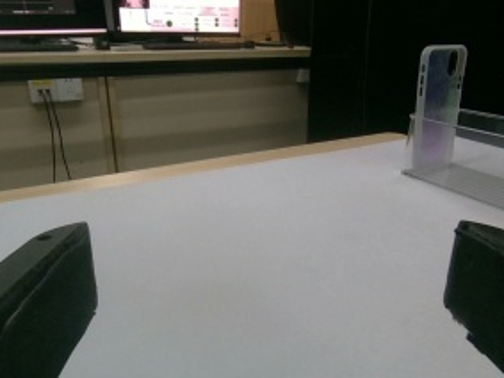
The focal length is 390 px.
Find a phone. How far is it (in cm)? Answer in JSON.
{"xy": [442, 57], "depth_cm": 44.6}
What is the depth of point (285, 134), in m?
1.97
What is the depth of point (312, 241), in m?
0.33
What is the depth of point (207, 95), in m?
1.65
